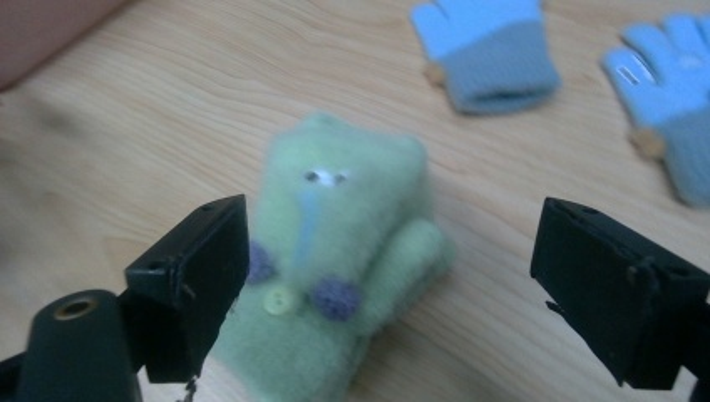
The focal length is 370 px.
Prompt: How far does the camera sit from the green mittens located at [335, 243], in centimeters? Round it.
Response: 13cm

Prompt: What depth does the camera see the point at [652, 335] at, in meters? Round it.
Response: 0.06m

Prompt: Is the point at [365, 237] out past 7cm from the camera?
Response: Yes

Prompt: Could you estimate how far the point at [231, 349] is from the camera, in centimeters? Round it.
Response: 13cm

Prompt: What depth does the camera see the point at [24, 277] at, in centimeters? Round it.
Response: 19cm

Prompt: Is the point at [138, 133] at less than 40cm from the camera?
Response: Yes

